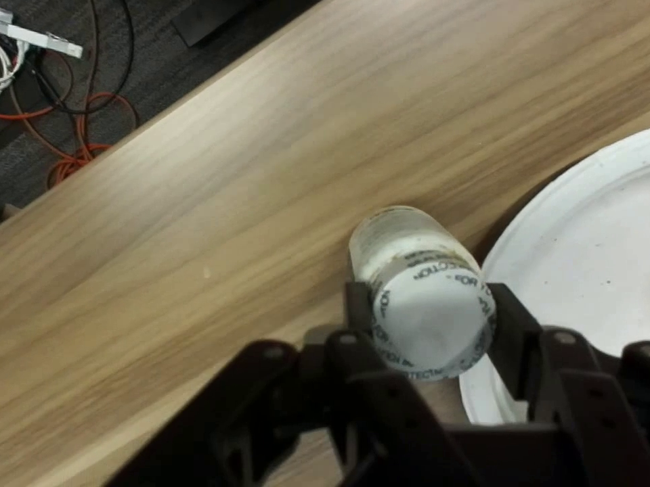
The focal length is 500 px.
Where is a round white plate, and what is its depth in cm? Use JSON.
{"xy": [597, 259], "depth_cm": 25.0}
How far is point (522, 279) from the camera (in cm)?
24.4
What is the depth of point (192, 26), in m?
1.163
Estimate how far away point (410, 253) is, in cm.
15.8
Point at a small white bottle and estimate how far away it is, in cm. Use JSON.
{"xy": [417, 266], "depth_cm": 14.9}
